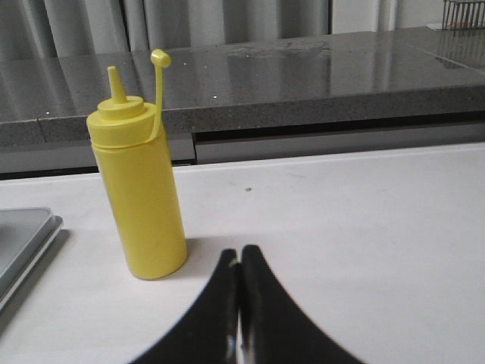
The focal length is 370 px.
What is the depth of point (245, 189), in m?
0.51
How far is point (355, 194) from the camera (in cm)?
47.8
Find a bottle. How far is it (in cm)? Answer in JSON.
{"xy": [142, 197], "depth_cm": 31.0}
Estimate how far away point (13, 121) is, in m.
0.57
